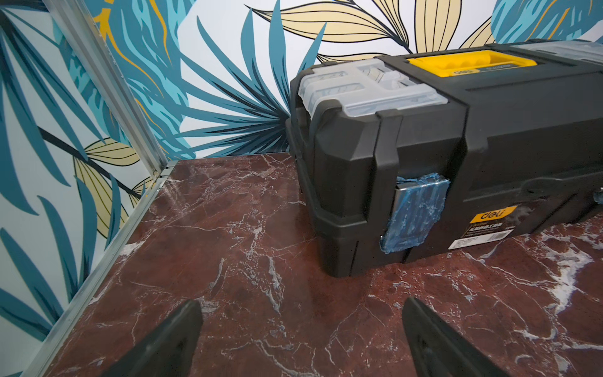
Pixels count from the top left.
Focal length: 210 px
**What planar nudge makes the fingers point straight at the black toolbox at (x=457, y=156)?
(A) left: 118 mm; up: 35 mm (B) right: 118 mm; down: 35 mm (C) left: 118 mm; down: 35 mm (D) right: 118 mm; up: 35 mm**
(D)

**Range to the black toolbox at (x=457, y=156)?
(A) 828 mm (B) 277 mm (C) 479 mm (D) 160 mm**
(D)

